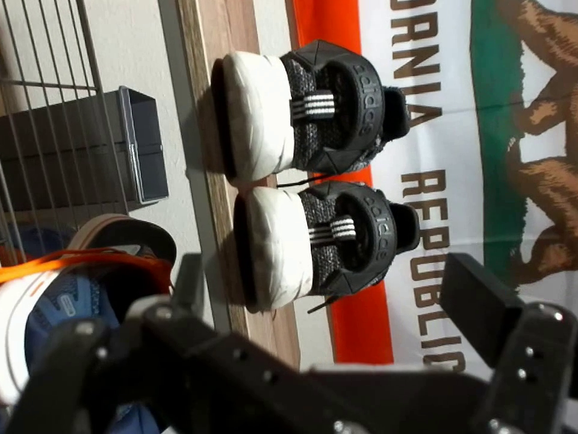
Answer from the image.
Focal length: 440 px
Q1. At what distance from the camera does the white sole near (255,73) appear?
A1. Around 257 millimeters.

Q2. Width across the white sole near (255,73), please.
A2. Around 36 millimeters.

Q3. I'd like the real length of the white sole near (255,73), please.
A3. Around 74 millimeters.

